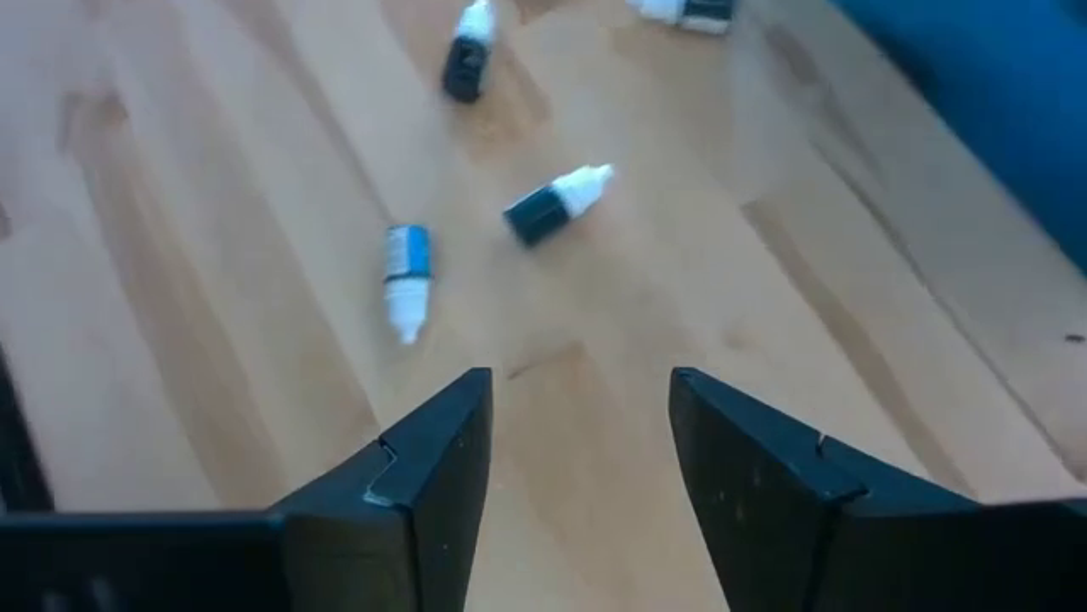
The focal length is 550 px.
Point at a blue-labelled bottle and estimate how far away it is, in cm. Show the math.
Position in the image: (405, 279)
Edges: (408, 225), (408, 344)
Size in pixels = 344 - 225 = 119 px
Physical size ~ 4.9 cm
Distance = focal length * physical size / size in pixels = 550 * 4.9 / 119 = 22.6 cm
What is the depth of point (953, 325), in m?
0.216
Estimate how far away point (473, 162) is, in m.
0.246
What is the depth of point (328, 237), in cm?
24.5
